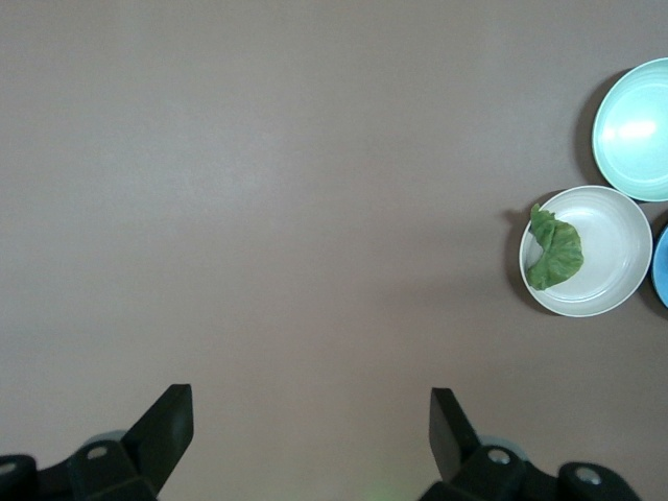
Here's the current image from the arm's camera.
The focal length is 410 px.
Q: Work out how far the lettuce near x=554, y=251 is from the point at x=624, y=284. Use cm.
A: 12.5 centimetres
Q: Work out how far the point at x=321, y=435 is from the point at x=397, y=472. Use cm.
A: 14.4 centimetres
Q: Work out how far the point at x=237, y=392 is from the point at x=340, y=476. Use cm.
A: 22.7 centimetres
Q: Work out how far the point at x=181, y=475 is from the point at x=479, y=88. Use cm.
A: 78.5 centimetres
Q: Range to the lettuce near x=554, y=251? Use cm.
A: 60.2 centimetres
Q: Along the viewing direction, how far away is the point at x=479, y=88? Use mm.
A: 587 millimetres
